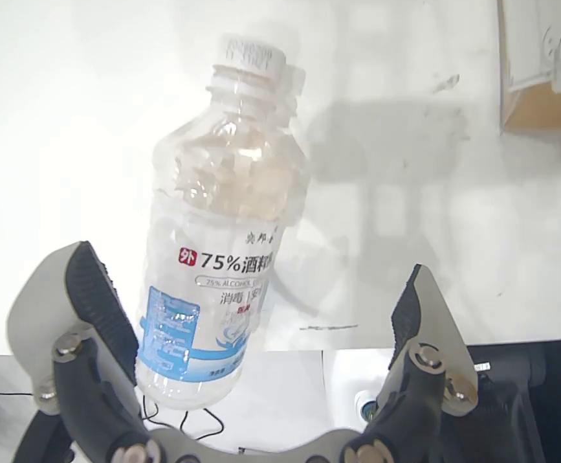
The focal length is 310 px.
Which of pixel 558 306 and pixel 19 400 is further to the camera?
pixel 19 400

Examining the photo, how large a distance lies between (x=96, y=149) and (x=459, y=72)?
7.90 inches

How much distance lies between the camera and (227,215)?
12.3 cm

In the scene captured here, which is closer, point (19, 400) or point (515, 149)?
point (515, 149)

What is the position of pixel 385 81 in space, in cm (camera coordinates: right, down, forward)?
(5.0, -7.2, 15.5)

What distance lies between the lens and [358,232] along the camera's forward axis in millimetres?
179

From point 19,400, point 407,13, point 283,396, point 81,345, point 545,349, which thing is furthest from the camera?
point 19,400

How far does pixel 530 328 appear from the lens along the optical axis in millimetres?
182

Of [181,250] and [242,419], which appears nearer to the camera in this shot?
[181,250]

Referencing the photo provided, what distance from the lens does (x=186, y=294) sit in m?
0.128

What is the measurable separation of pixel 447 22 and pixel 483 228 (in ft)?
0.331

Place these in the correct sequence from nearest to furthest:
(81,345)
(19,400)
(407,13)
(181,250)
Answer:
(81,345) → (181,250) → (407,13) → (19,400)

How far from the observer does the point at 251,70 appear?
0.118 meters

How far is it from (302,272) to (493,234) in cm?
10.4

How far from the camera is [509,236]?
168 mm

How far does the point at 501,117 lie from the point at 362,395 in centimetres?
50.5

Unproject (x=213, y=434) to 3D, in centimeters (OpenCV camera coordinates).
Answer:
(-24.4, 74.3, 105.9)

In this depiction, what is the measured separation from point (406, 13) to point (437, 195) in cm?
8.6

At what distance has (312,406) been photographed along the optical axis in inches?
38.62

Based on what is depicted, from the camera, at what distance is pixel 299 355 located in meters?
0.952

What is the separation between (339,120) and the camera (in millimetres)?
163

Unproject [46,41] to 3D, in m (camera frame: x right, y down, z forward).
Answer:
(-0.135, -0.111, 0.168)

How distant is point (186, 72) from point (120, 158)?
0.214 feet
